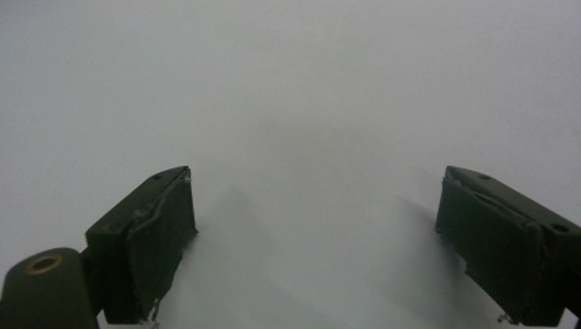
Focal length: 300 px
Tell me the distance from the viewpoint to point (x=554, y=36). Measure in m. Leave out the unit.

0.176

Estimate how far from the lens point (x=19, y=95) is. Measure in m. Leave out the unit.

0.152

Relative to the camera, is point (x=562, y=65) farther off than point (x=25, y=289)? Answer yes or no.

yes

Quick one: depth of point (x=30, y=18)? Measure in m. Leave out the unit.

0.195

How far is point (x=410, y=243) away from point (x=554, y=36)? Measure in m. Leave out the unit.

0.167

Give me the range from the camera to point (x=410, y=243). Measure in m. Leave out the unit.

0.110

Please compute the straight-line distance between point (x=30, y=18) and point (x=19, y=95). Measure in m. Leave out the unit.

0.081

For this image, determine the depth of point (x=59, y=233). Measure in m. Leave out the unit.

0.110

